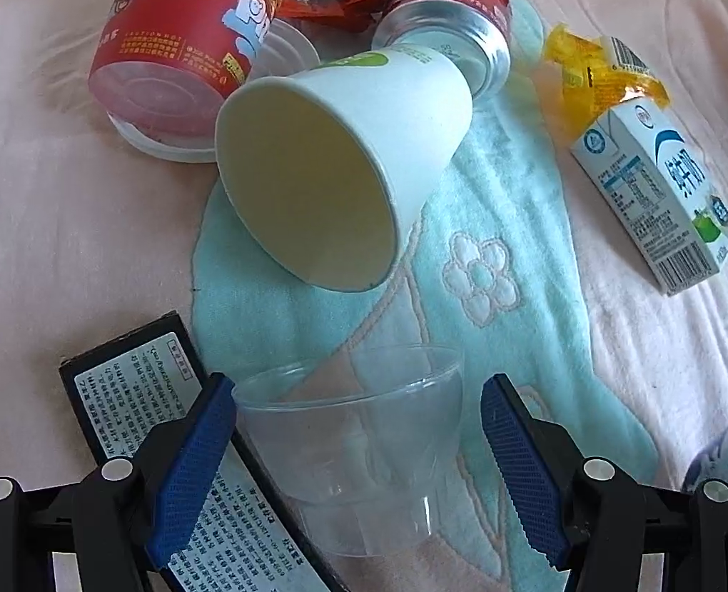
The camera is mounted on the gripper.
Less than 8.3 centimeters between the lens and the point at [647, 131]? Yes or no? No.
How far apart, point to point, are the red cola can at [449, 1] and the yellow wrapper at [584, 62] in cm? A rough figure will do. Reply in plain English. Looks like 10 centimeters.
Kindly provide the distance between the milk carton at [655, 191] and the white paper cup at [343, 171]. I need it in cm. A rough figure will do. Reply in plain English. Approximately 18 centimeters.
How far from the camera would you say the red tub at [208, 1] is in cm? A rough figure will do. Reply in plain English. I'd say 11 centimeters.
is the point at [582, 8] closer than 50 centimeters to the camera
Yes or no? Yes.
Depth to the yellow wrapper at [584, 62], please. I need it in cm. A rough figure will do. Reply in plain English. 20 centimeters, roughly.
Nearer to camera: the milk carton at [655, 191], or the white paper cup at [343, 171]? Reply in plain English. It's the white paper cup.
